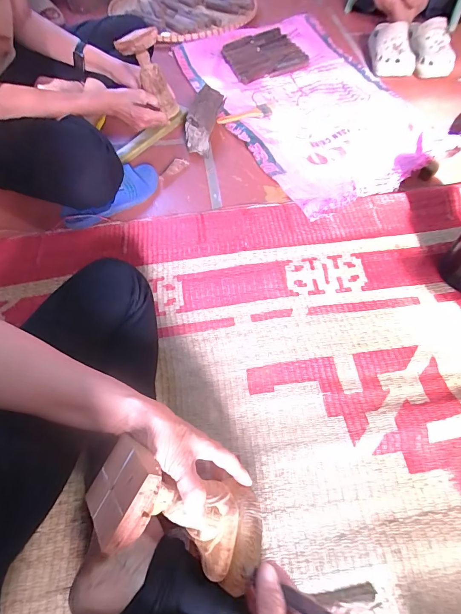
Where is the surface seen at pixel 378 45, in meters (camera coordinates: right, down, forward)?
(0.399, -0.704, 0.917)

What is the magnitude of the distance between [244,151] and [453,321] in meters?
0.568

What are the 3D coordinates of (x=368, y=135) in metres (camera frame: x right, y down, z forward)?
(0.324, -0.405, 0.803)

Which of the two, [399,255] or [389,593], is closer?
[389,593]

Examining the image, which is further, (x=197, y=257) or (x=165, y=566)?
(x=197, y=257)

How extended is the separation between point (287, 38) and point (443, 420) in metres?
1.109

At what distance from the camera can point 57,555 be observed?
0.422 m

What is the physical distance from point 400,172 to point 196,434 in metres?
0.684

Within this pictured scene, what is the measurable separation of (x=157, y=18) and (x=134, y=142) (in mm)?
596

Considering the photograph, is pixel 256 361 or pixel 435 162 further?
pixel 435 162

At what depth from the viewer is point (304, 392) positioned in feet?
1.699

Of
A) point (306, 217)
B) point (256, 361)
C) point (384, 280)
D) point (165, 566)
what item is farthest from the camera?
point (306, 217)

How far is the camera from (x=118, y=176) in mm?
602

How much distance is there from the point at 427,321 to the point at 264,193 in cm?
40.3

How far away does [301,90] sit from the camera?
0.913m

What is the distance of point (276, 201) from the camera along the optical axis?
2.367 feet

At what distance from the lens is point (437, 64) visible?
904 mm

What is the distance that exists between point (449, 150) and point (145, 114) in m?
0.659

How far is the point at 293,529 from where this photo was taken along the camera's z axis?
434mm

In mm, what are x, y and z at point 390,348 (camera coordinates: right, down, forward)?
(260, 67, 552)

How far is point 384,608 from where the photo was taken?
1.279 feet

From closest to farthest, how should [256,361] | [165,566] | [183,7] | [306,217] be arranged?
[165,566] < [256,361] < [306,217] < [183,7]

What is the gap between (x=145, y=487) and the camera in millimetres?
279
